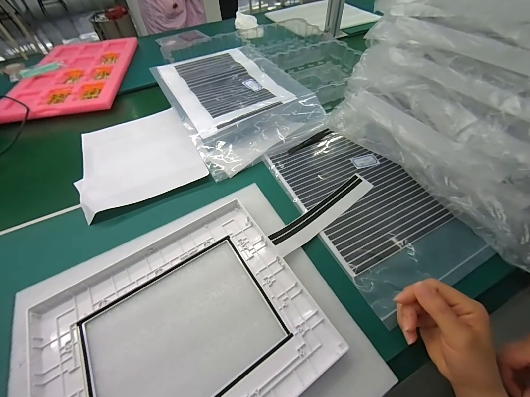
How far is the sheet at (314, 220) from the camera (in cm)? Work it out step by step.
Edge pixels: (275, 247), (368, 181)
Real span across the line of sight ≈ 18.6 cm
Span in pixels = sqrt((368 - 275)^2 + (247 - 181)^2) = 114 px
Focal length ≈ 230 px
Distance from the camera = focal length * real span / span in pixels = 230 * 18.6 / 114 = 37.5 cm
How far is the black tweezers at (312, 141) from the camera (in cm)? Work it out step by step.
Edge pixels: (288, 154), (330, 130)
Real span across the line of sight ≈ 10.2 cm
Span in pixels = sqrt((330 - 288)^2 + (154 - 130)^2) = 48 px
Distance from the camera = focal length * real span / span in pixels = 230 * 10.2 / 48 = 48.9 cm
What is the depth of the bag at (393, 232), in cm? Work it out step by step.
Edge pixels: (265, 157), (392, 329)
Real span across the line of sight ≈ 37.3 cm
Span in pixels = sqrt((392 - 265)^2 + (329 - 157)^2) = 214 px
Distance from the camera = focal length * real span / span in pixels = 230 * 37.3 / 214 = 40.1 cm
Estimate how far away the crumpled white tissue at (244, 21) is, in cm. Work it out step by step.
Edge pixels: (234, 20), (257, 20)
Real span across the line of sight ≈ 9.2 cm
Span in pixels = 257 - 234 = 23 px
Distance from the camera = focal length * real span / span in pixels = 230 * 9.2 / 23 = 92.0 cm
